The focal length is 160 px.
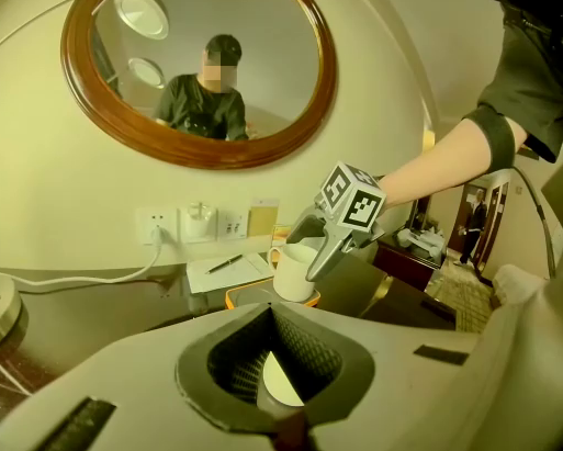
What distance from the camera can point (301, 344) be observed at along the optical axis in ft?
0.26

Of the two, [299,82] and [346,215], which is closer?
[346,215]

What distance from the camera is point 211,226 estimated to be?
0.40m

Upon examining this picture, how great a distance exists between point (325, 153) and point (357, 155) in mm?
240

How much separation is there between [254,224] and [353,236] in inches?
12.04

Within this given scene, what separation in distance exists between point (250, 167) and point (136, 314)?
0.40 meters

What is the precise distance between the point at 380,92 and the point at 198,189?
1.08 m

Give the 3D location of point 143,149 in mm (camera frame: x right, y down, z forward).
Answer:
(-267, -146, 241)

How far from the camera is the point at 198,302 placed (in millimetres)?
278

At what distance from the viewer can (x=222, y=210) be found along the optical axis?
1.344 feet

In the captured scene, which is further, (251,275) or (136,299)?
(251,275)

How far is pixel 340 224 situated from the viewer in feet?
0.76

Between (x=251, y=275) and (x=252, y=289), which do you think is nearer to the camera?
(x=252, y=289)

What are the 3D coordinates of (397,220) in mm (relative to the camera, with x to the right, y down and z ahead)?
(1128, -44, 1439)

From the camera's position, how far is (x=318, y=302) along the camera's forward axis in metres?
0.35

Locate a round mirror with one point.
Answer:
(202, 49)

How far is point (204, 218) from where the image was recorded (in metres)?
0.34

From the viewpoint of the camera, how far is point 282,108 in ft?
1.33
